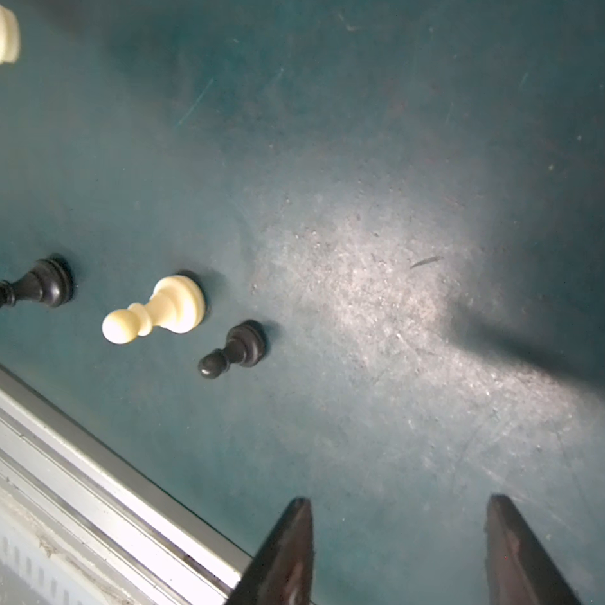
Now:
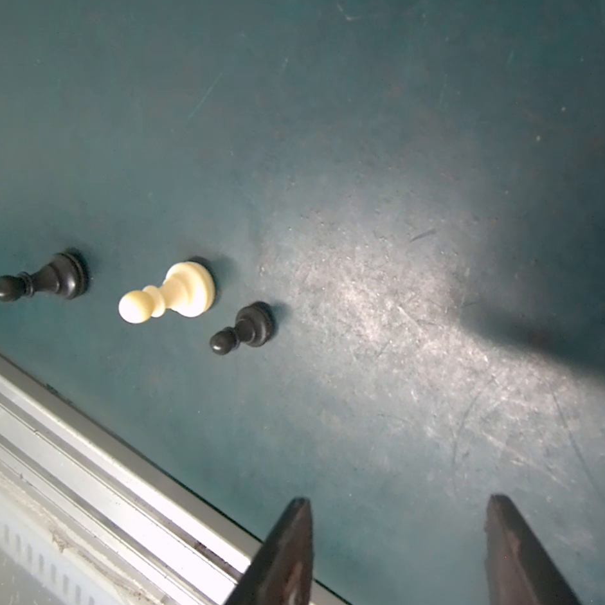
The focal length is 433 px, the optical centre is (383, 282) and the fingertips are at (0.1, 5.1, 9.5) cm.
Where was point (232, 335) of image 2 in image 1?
[221, 357]
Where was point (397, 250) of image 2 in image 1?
[397, 276]
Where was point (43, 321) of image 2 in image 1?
[28, 325]
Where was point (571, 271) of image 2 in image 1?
[581, 309]
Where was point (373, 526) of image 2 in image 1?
[366, 551]
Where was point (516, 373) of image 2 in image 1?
[519, 409]
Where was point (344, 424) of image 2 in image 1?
[338, 448]
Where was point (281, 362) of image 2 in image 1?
[274, 383]
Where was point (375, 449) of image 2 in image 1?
[370, 475]
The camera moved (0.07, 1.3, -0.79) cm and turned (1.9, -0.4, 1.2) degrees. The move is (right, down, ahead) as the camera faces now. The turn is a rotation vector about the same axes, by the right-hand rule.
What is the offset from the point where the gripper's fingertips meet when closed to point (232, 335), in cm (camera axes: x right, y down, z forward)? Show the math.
Match in image 1: (221, 357)
Lens distortion: small
Without the rotation = (221, 357) rotated by (-1.9, 0.4, -1.2) degrees = (225, 375)
Parallax in y = 375 - 335 = 40 px
Pixels from centre = 375 - 282 = 93 px
Depth = (focal length * move down - pixels from centre * move ahead) / parallax = (433 * 1.3 - 93 * (-0.79)) / 40 = (562.9 - (-73.47)) / 40 = 636.37 / 40 = 15.9 cm
Right of the camera ~ -5.6 cm
Down from the camera ~ 1.8 cm
From the fingertips = (right, down, depth) - fingertips = (-5.6, 1.8, 15.9) - (0.1, 5.1, 9.5) = (-5.7, -3.3, 6.4) cm
If I closed now, would that point be between the fingertips? no
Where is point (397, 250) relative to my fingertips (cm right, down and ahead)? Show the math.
Match in image 1: (397, 276)
Lens distortion: small
Without the rotation = (397, 276) rotated by (-1.9, 0.4, -1.2) degrees = (400, 290)
Parallax in y = 290 - 250 = 40 px
Pixels from centre = 290 - 282 = 8 px
Depth = (focal length * move down - pixels from centre * move ahead) / parallax = (433 * 1.3 - 8 * (-0.79)) / 40 = (562.9 - (-6.32)) / 40 = 569.22 / 40 = 14.2 cm
Right of the camera = (x - centre x) * depth / focal length = (397 - 383) * 14.2 / 433 = 0.5 cm
Down from the camera = (y - centre y) * depth / focal length = (250 - 282) * 14.2 / 433 = -1.0 cm
From the fingertips = (right, down, depth) - fingertips = (0.5, -1.0, 14.2) - (0.1, 5.1, 9.5) = (0.4, -6.1, 4.7) cm
If I closed now, would that point be between the fingertips? no
